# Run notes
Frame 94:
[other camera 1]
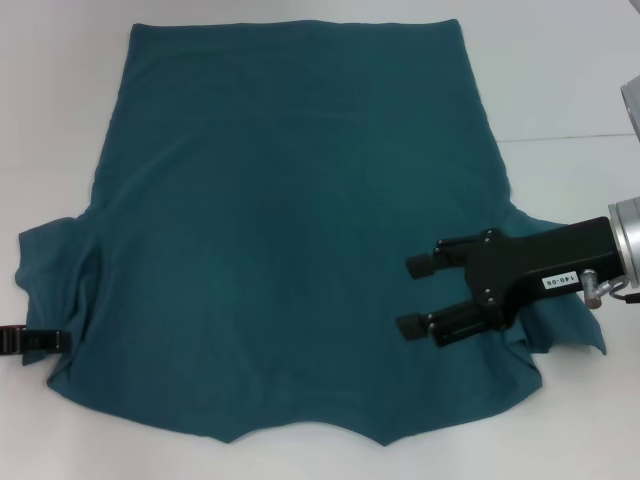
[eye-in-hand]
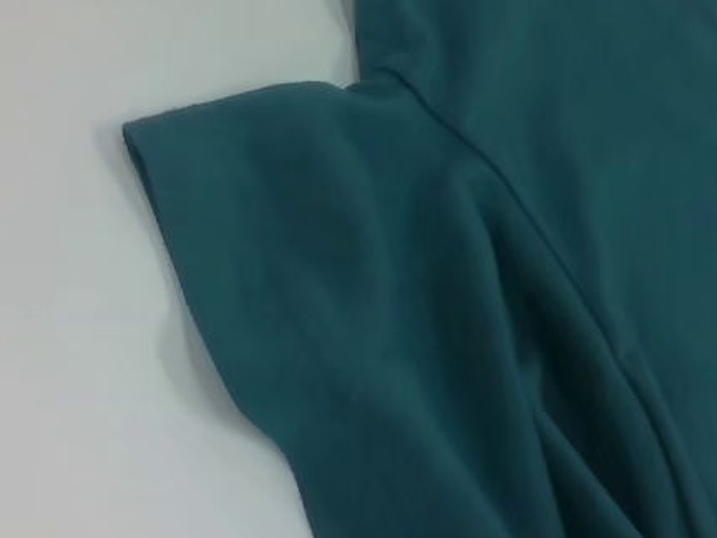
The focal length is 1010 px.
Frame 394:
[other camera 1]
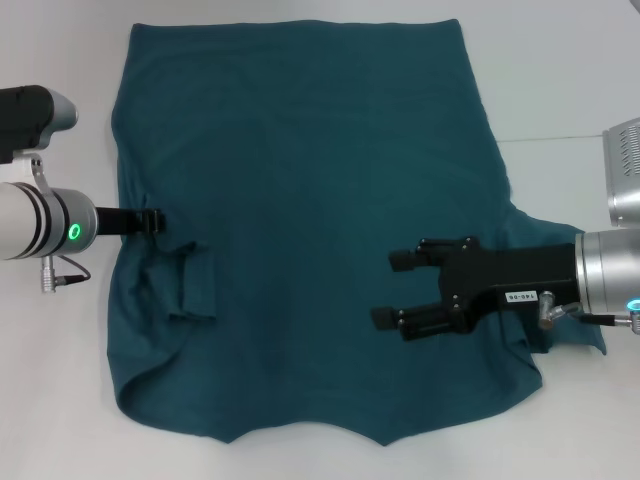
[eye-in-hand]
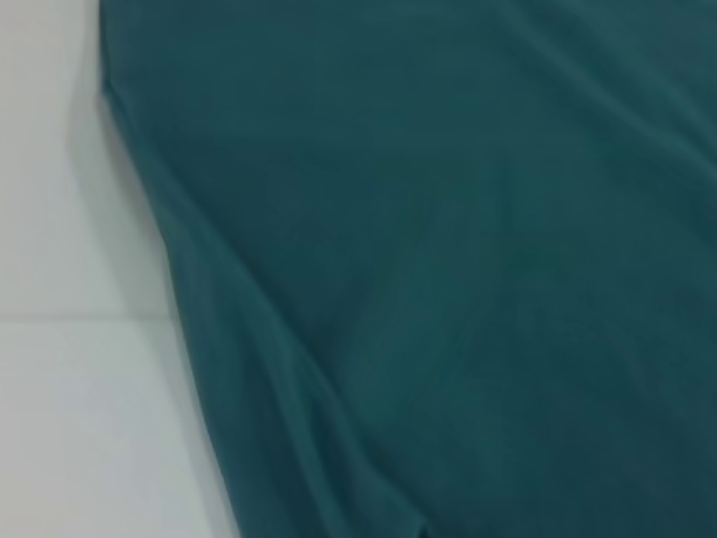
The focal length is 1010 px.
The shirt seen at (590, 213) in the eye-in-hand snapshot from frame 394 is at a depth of thirty-five centimetres.
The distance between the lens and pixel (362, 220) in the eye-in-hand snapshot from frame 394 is thirty-three centimetres.
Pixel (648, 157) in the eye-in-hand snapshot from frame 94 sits thirty-one centimetres from the camera.
